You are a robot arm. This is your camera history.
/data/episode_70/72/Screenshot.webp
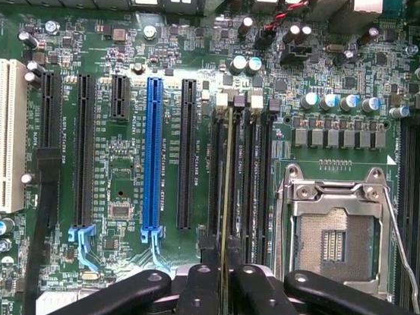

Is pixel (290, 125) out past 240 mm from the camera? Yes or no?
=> no
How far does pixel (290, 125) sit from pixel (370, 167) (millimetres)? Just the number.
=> 61
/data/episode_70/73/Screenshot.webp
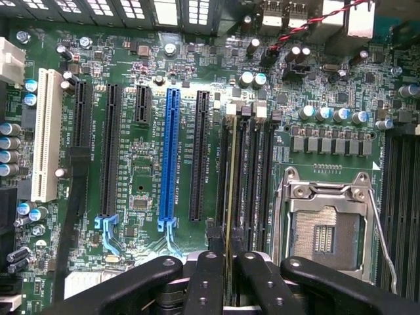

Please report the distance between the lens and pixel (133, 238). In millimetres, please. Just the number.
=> 183
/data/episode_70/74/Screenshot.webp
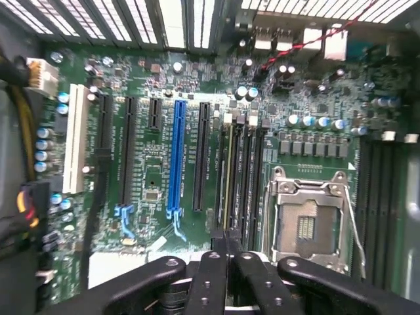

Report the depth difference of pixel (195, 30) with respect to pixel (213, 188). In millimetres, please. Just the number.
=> -41
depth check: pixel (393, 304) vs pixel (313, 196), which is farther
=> pixel (313, 196)
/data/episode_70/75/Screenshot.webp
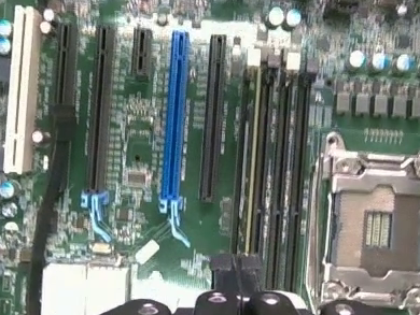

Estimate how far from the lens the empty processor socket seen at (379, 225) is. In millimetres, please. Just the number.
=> 237
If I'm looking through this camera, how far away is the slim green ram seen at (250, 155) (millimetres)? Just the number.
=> 234
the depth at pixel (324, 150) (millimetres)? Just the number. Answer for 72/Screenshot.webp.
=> 195
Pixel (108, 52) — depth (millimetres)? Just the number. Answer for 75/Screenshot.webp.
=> 229
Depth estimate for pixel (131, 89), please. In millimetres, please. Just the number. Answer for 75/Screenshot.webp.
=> 233
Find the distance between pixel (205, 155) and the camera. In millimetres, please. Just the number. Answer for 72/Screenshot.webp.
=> 187
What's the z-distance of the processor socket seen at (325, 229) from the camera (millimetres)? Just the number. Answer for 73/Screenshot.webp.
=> 190
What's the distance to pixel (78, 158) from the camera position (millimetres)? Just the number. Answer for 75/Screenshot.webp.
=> 234
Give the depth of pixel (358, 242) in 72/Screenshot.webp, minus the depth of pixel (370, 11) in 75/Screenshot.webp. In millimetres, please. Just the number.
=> -40
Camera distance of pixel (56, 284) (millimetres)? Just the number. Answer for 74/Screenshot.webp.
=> 215
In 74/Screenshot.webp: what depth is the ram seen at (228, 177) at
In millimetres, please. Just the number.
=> 221
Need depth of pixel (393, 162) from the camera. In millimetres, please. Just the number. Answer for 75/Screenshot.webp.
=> 234
